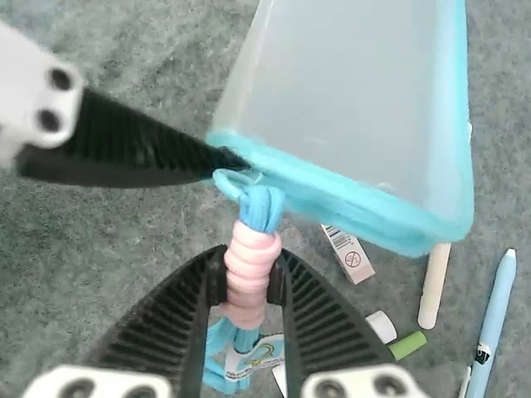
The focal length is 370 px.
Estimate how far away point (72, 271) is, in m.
0.23
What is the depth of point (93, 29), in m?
0.23
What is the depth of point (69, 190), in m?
0.23
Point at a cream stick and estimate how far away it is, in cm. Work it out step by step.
Location: (435, 286)
Opposite edges: (423, 283), (443, 287)
Size in pixels = sqrt((443 - 423)^2 + (287 - 283)^2) = 20 px
Actual size ≈ 1.4 cm
Depth = focal length * actual size / size in pixels = 370 * 1.4 / 20 = 25.9 cm
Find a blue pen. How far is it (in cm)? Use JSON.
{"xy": [494, 307], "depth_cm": 26.3}
